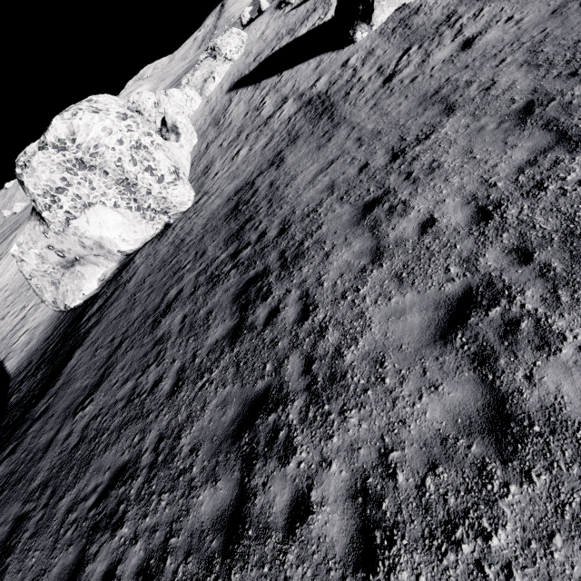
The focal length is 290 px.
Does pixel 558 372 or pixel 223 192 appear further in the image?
pixel 223 192

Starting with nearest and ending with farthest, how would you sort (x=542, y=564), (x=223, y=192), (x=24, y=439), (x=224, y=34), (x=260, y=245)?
(x=542, y=564) < (x=260, y=245) < (x=24, y=439) < (x=223, y=192) < (x=224, y=34)

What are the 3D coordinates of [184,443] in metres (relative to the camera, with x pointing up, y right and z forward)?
(-3.30, -2.28, 6.26)

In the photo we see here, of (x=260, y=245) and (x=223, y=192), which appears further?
(x=223, y=192)

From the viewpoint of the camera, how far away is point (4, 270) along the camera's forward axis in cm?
4347

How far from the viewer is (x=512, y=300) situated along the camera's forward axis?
4375mm

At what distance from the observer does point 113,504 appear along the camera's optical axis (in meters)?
6.31

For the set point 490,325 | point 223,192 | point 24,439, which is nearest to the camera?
point 490,325

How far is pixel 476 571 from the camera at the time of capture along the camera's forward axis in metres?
2.93

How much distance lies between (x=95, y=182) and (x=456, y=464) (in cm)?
1886

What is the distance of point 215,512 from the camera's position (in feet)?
15.9

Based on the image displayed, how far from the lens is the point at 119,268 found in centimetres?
2005

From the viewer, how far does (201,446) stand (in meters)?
5.95

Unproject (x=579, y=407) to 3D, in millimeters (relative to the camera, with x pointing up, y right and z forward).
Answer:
(-1312, 3252, 3268)

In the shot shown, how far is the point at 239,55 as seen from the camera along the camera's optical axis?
109 ft

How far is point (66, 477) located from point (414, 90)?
672 inches

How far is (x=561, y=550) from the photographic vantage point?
2729mm

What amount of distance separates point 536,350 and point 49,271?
24.1 m

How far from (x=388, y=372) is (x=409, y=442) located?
1.07m

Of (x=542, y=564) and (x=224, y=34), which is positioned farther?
(x=224, y=34)

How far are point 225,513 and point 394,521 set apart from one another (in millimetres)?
2760

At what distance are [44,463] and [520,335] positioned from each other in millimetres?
13184

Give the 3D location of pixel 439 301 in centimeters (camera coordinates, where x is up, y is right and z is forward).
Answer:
(-20, 258, 502)
